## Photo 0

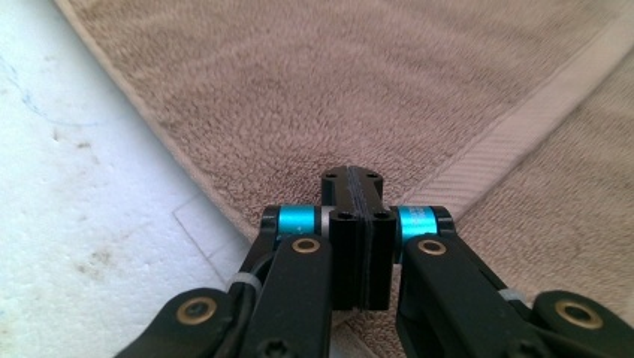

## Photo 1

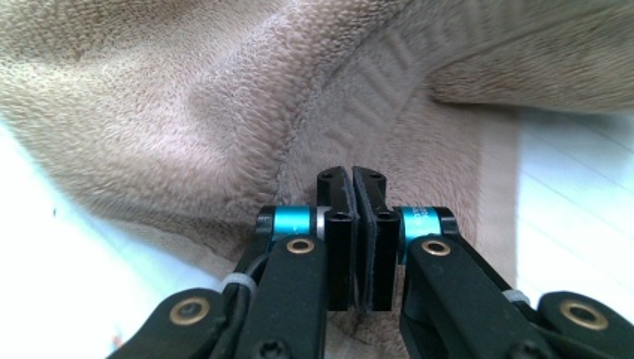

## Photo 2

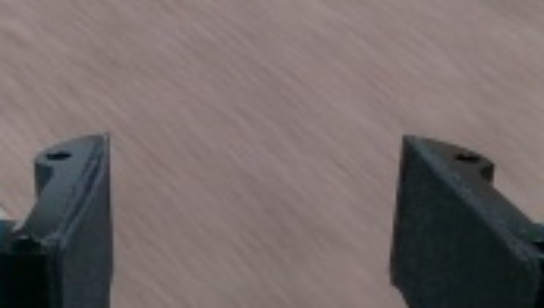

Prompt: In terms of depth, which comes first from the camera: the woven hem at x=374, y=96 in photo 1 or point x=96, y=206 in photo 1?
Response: point x=96, y=206 in photo 1

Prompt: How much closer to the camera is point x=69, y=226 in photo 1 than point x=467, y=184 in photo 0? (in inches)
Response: 1.4

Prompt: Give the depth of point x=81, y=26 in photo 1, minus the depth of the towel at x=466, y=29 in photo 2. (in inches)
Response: -4.0

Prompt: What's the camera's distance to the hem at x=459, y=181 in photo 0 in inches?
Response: 5.0

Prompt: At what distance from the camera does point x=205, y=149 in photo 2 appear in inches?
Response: 7.4

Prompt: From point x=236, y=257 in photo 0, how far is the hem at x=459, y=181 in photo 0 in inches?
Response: 3.5

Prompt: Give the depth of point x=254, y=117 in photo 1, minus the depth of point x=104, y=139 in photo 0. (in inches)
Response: -1.5

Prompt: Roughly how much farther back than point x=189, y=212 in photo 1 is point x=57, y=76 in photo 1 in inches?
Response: 1.0

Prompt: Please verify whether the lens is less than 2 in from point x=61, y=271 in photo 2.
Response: no

